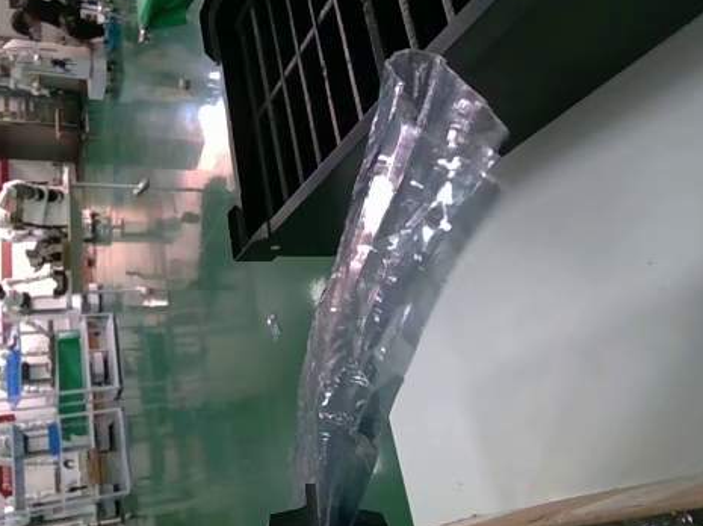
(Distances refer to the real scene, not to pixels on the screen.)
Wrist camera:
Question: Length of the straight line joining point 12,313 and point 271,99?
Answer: 21.0 feet.

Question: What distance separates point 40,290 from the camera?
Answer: 20.4 feet.

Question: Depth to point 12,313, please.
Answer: 19.5 feet.

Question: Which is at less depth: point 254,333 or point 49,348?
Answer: Point 254,333.

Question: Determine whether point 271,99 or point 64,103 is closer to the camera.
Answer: Point 271,99.

